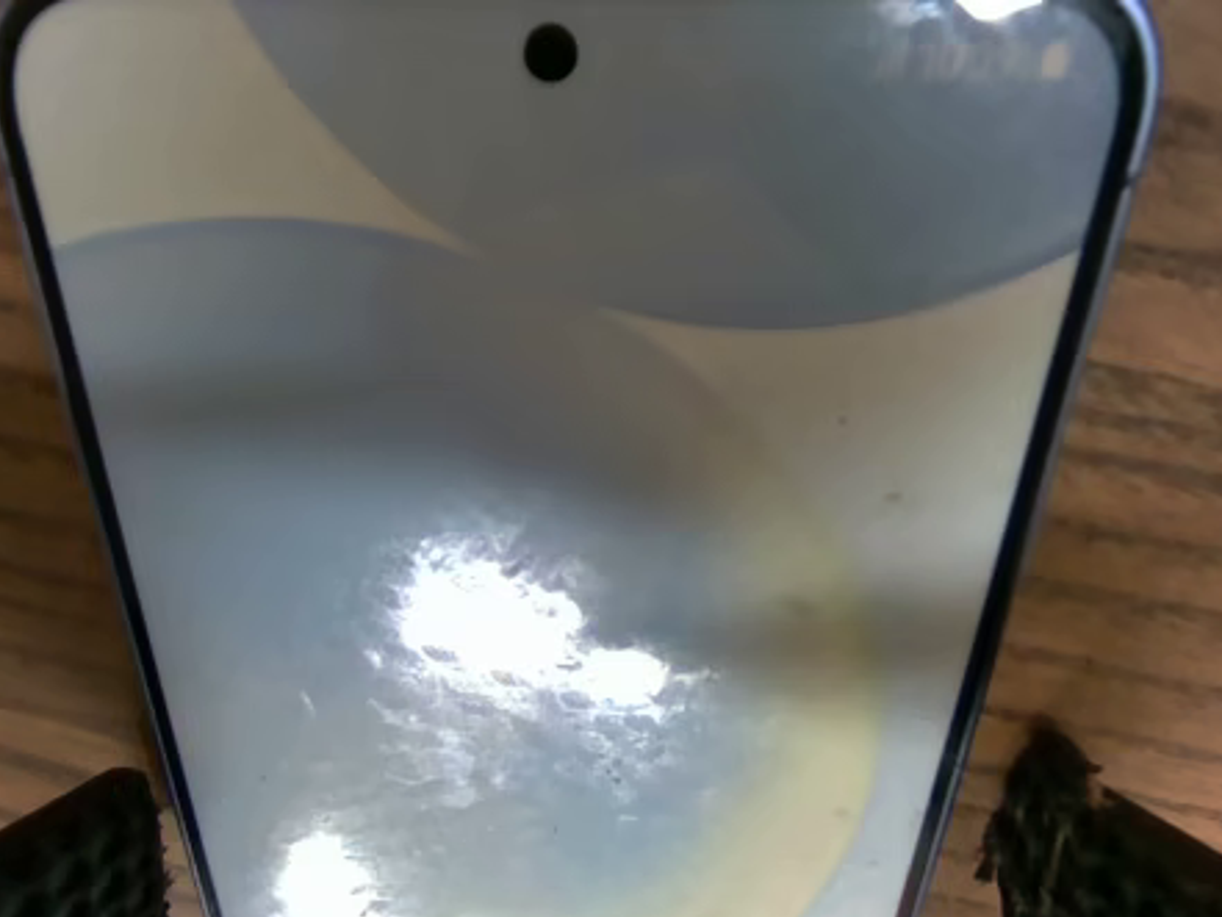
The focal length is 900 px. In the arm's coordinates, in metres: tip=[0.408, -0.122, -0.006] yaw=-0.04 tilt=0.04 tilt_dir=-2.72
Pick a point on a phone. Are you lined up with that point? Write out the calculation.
Phone: pixel (569, 295)
Going straight down, the gripper lands at: (547, 818)
Gap right in the image ≈ 0.002 m
Gap up in the image ≈ 0.057 m
Image right, in the arm's axes = (cos(yaw), sin(yaw)) = (cos(-0.04), sin(-0.04)) = (0.999, -0.040)
Image up, in the arm's axes = (-sin(yaw), cos(yaw)) = (0.040, 0.999)
Move = gap right · image right + gap up · image up = 0.002 · (0.999, -0.040) + 0.057 · (0.040, 0.999) = (0.004, 0.057) m
Goal = tip + move = (0.408, -0.122) + (0.004, 0.057) = (0.412, -0.065) m
Length of the move = √(0.004² + 0.057²) = 0.057 m
Lined up (within 0.02 m)? 0.057 ≥ 0.02, so no
